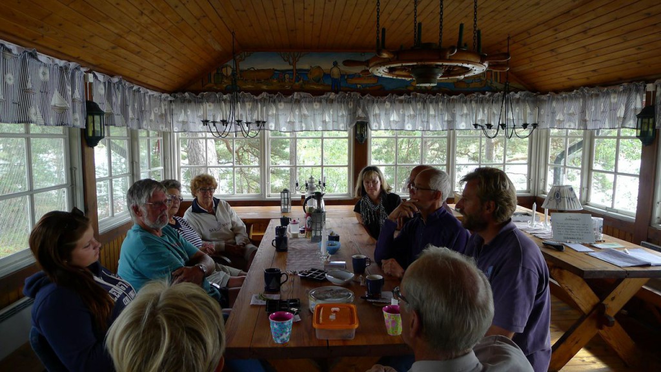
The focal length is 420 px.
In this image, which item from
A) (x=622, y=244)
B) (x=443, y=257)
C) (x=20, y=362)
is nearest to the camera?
(x=443, y=257)

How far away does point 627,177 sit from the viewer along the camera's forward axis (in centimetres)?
420

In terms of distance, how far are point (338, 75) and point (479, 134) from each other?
2.05 m

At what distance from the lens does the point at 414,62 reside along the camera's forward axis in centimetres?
166

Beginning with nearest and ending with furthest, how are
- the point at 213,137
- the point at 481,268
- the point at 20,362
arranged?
1. the point at 481,268
2. the point at 20,362
3. the point at 213,137

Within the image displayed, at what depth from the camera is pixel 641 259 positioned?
2576 mm

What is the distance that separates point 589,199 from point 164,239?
4538 mm

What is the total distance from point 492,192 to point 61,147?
122 inches

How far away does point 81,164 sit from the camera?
3277mm

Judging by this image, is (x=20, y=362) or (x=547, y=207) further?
(x=547, y=207)

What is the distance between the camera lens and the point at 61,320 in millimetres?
1316

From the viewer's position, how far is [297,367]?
5.71 feet

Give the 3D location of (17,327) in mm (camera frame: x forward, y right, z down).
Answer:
(2521, -1882, 849)

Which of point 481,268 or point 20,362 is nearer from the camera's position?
point 481,268

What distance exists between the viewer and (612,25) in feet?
10.9

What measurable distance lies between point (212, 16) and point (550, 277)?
3494 millimetres

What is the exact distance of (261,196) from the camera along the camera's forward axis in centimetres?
543

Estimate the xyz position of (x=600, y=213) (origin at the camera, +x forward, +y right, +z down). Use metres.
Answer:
(4.43, 2.86, 0.29)

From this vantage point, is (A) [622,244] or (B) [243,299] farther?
(A) [622,244]

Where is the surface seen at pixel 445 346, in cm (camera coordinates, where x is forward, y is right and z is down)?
(98, 27, 38)

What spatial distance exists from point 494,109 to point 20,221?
16.2 ft

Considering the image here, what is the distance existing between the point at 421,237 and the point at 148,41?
8.88ft

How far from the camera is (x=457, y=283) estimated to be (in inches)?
38.3
